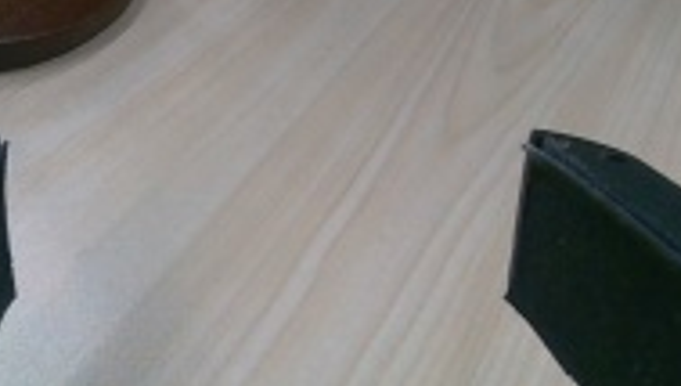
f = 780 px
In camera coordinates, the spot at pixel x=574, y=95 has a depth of 264 mm.
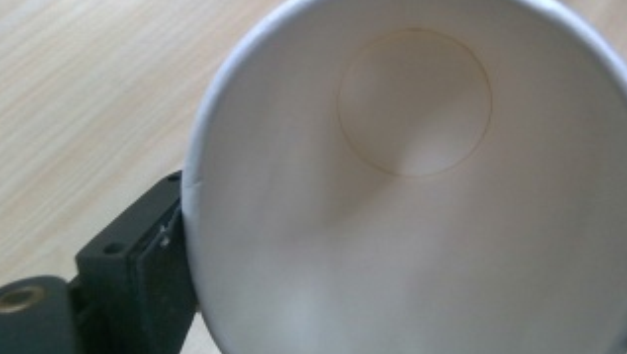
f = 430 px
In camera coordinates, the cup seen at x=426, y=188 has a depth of 125 mm.
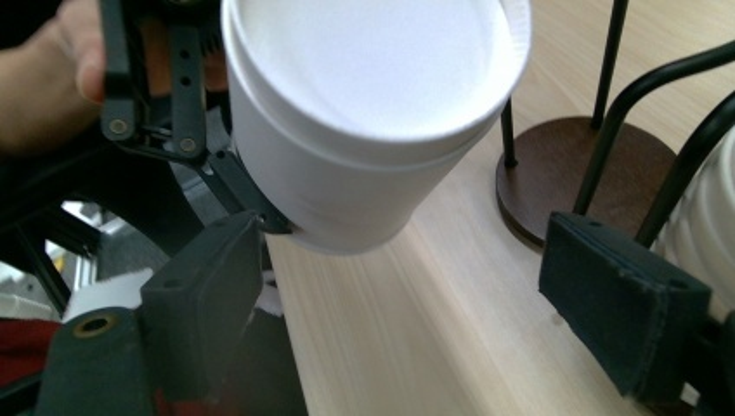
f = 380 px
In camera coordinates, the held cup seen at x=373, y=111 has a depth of 74 mm.
